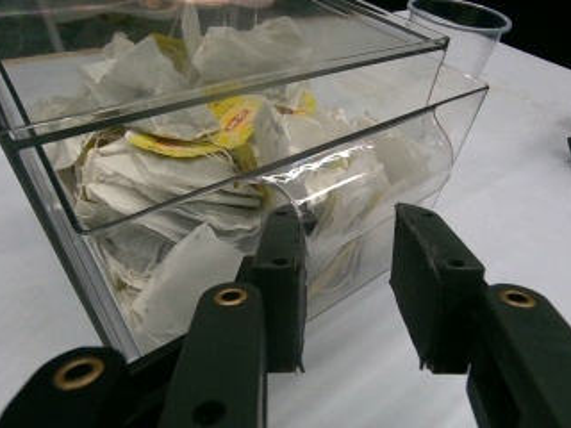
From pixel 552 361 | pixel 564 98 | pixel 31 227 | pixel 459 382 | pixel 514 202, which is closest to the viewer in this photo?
pixel 552 361

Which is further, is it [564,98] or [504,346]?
[564,98]

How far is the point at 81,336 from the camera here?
0.173 meters

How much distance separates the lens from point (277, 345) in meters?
0.076

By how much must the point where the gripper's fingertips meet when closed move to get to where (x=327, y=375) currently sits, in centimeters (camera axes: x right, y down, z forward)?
(0.1, 6.2, 5.4)

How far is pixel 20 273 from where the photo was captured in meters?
0.194

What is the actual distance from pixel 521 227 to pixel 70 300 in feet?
0.859

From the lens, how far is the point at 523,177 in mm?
283

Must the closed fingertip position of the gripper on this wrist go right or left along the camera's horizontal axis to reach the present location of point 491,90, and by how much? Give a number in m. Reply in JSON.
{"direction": "right", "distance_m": 0.202}

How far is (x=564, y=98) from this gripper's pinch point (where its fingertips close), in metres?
0.421

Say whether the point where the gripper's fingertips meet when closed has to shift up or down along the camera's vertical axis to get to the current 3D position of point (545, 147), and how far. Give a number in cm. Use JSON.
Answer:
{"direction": "up", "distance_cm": 6.5}

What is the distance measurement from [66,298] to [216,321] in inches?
6.03

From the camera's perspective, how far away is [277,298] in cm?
7.4

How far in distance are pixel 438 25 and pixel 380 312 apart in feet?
0.603

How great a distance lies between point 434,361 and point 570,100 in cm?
44.8

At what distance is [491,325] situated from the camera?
0.063 m

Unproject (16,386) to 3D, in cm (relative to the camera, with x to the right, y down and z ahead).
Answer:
(-10.4, 6.7, 15.7)

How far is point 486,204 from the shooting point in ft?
0.843

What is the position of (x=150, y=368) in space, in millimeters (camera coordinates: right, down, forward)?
(-22, 25, 64)

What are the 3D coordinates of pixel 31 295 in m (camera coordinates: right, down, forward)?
(-0.117, 0.038, 0.186)

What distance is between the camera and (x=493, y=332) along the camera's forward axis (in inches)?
2.46

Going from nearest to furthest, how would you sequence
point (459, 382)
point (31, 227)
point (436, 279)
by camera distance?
point (436, 279), point (459, 382), point (31, 227)

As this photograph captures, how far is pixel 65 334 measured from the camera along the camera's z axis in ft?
0.568

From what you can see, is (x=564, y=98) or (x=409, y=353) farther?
(x=564, y=98)

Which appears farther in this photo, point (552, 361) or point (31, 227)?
point (31, 227)

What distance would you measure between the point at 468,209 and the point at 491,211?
0.055 ft

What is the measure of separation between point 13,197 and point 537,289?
0.302 metres
